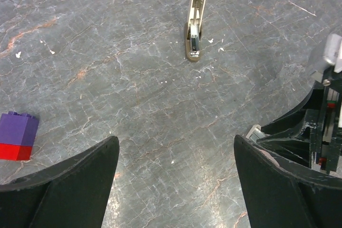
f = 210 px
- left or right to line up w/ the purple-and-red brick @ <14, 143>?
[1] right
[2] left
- 2
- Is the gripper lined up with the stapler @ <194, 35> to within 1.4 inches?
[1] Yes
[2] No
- 2
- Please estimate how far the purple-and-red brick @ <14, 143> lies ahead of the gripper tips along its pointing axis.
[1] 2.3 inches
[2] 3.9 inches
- 1
